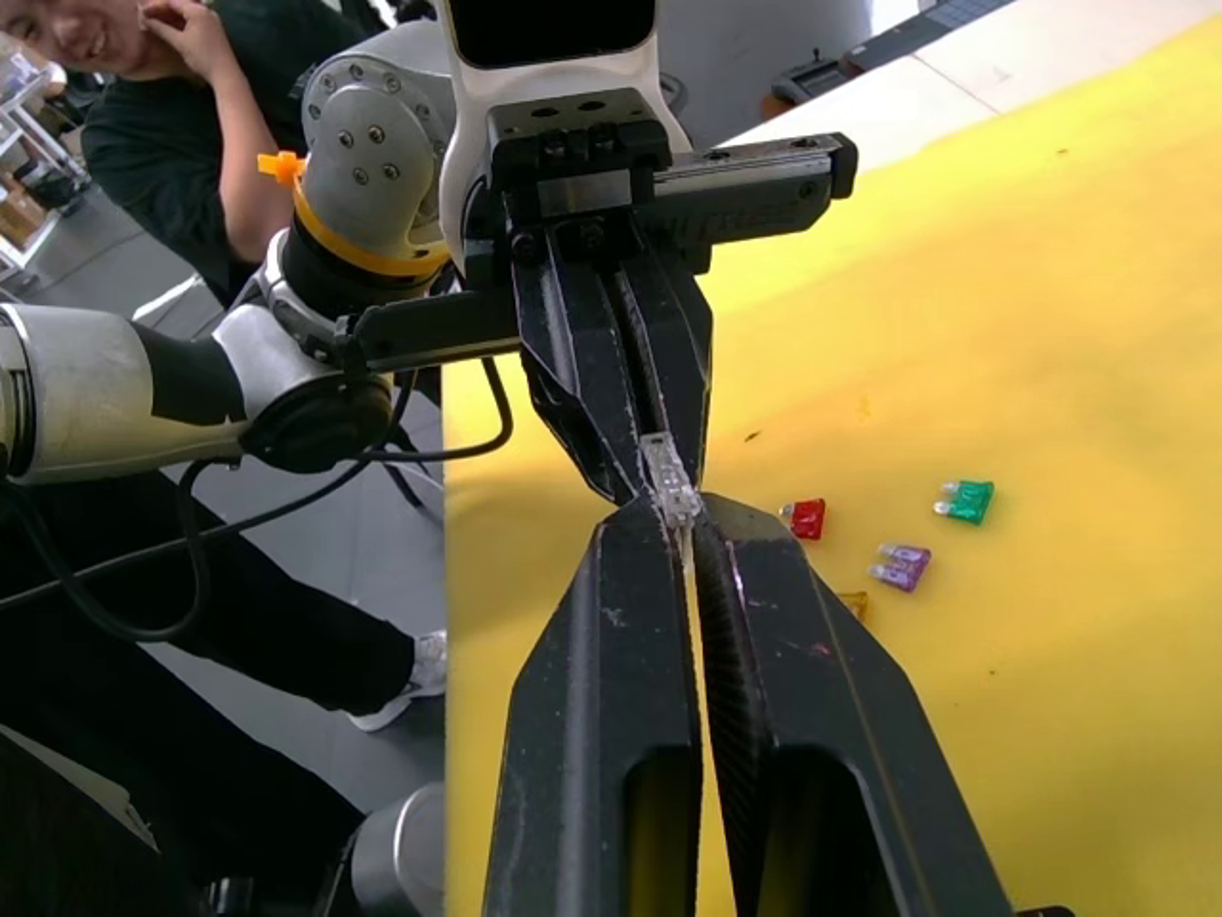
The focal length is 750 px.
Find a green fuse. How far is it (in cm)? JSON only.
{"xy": [969, 501], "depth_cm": 28.7}
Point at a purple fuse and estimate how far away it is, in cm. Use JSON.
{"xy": [905, 564], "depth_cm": 27.7}
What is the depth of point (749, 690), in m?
0.062
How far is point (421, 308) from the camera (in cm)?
16.3
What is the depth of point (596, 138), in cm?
14.4
